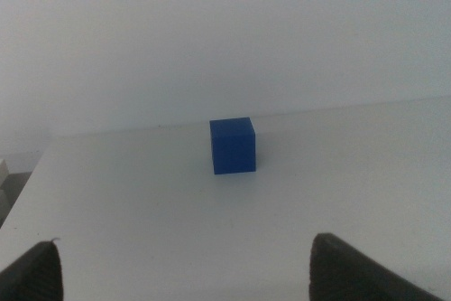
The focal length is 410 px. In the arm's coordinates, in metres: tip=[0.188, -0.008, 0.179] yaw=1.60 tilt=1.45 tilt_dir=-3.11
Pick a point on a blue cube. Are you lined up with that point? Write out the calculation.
Blue cube: pixel (233, 144)
Going straight down, the gripper lands: below the picture
Gap right in the picture ≈ 0.059 m
Gap up in the picture ≈ 0.346 m
Picture right, in the arm's axes = (cos(yaw), sin(yaw)) = (cos(1.60), sin(1.60)) = (-0.029, 1.000)
Picture up, in the arm's axes = (-sin(yaw), cos(yaw)) = (-1.000, -0.029)
Move = gap right × picture right + gap up × picture up = 0.059 × (-0.029, 1.000) + 0.346 × (-1.000, -0.029) = (-0.348, 0.049) m
Goal = tip + move = (0.188, -0.008) + (-0.348, 0.049) = (-0.160, 0.041) m
Length of the move = √((-0.348)² + 0.049²) = 0.351 m
Lined up (within 0.02 m)? 0.351 ≥ 0.02, so no
